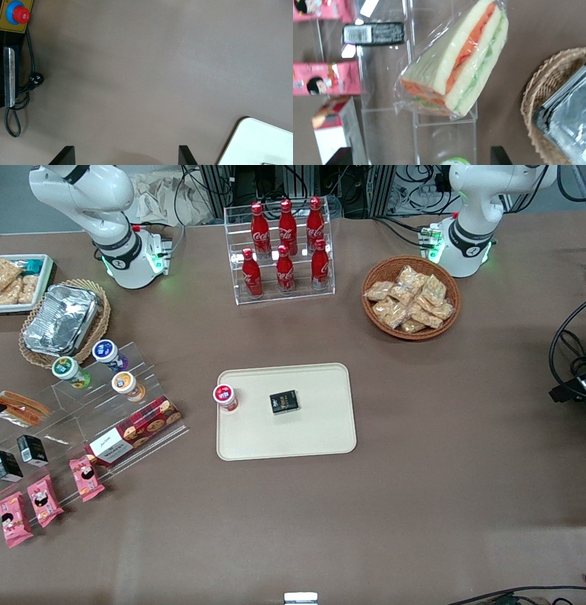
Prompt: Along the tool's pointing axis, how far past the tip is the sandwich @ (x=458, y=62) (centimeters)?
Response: About 6.2 cm, forward only.

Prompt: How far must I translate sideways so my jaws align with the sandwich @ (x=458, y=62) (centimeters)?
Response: Looks like 2.6 cm to the right.

